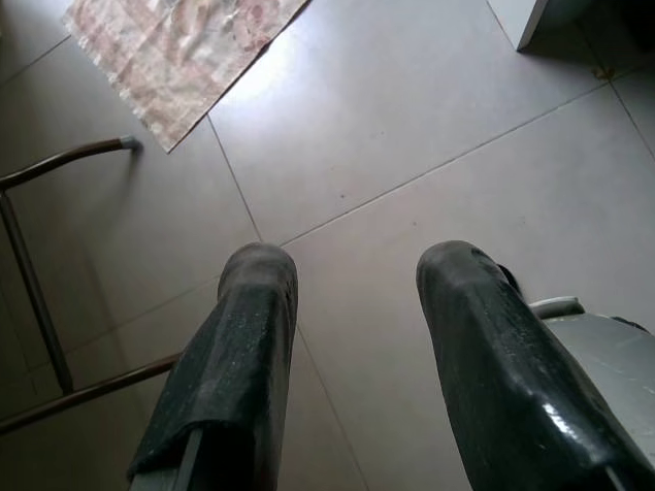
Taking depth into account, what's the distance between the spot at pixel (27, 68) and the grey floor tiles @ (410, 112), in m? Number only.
0.794
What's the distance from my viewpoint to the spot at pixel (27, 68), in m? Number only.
0.863
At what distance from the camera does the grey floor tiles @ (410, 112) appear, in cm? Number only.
65.8
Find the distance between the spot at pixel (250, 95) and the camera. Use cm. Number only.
72.6
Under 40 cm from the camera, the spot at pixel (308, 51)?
No.
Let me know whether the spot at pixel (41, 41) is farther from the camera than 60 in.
No.
